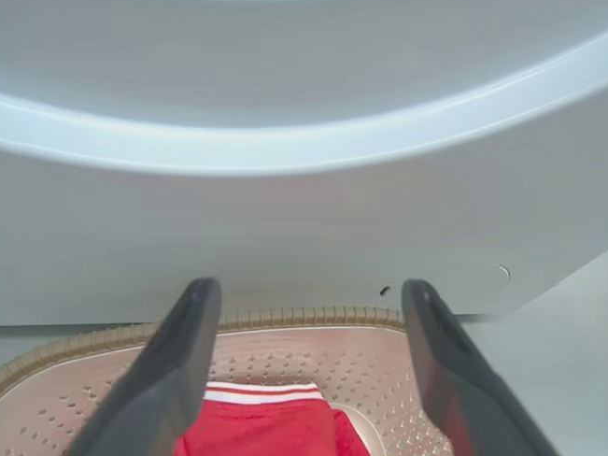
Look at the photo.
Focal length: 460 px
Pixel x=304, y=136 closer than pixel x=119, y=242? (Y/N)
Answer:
Y.
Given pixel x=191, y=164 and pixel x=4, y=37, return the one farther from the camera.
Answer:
Pixel x=191, y=164.
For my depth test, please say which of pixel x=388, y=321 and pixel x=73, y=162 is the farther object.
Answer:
Pixel x=388, y=321.
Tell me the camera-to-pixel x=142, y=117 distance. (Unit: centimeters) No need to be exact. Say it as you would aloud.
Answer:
Nineteen centimetres.
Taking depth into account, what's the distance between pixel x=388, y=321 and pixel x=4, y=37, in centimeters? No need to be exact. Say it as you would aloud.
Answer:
Twenty-two centimetres.
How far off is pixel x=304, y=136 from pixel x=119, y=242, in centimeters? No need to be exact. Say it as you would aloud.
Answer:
Twelve centimetres.
